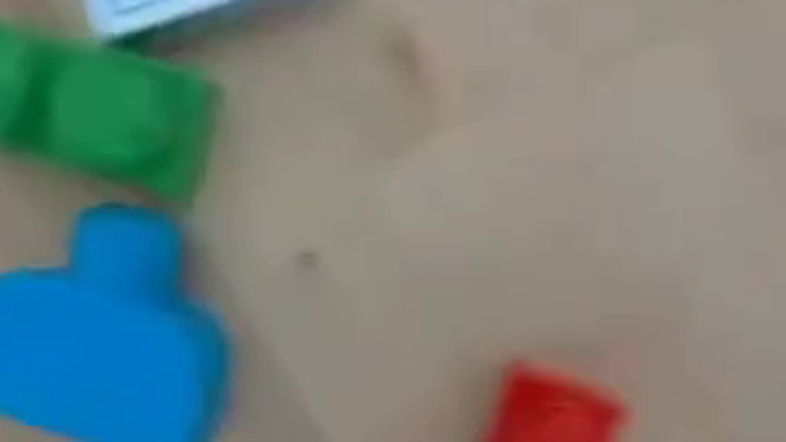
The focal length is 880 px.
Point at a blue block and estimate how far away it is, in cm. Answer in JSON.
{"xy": [88, 353], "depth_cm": 21.4}
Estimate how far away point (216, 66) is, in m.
0.236
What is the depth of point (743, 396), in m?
0.244
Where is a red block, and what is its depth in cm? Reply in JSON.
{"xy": [558, 421], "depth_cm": 21.9}
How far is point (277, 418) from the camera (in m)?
0.249
